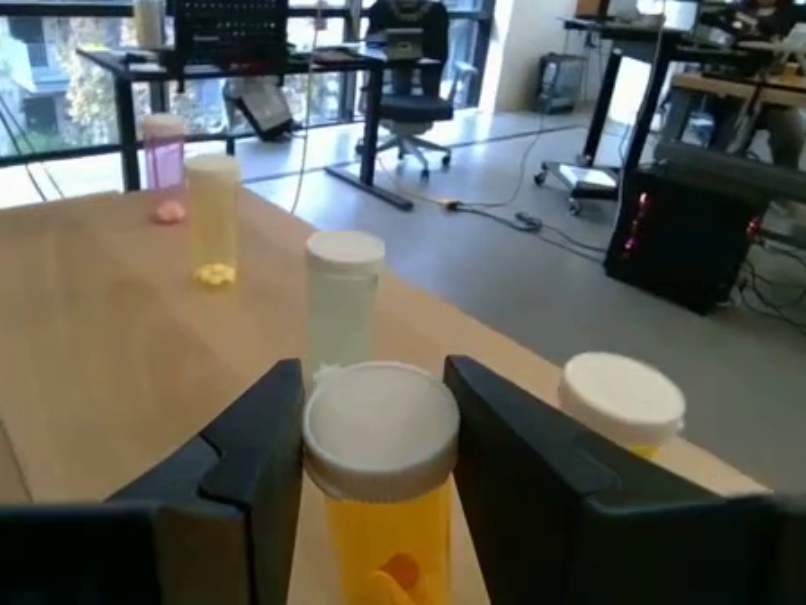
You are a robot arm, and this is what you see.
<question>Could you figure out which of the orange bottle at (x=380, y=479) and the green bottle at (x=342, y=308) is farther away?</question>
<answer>The green bottle.</answer>
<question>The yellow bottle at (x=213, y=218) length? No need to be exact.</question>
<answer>About 62 mm.</answer>
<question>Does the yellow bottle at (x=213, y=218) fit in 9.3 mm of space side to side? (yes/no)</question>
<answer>No.</answer>
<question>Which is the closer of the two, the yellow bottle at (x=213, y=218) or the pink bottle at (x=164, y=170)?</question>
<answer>The yellow bottle.</answer>
